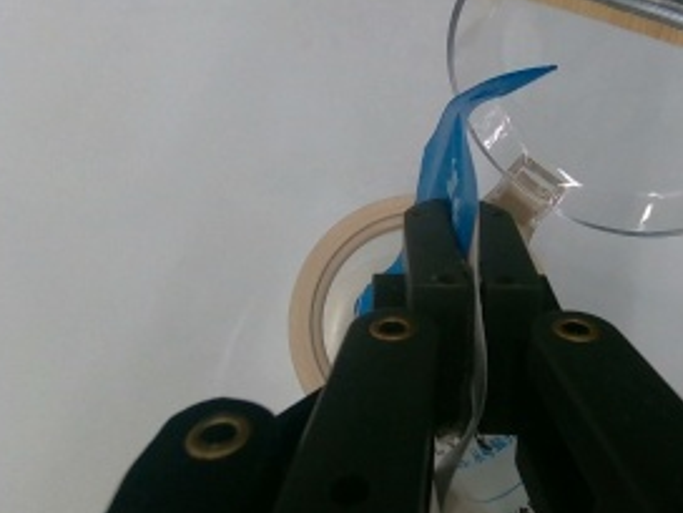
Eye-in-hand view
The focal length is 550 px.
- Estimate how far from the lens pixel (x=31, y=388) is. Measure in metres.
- roughly 0.248 m
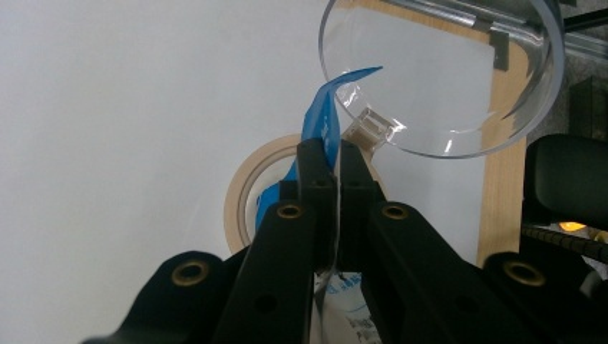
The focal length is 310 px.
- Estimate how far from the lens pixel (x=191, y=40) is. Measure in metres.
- roughly 0.261 m
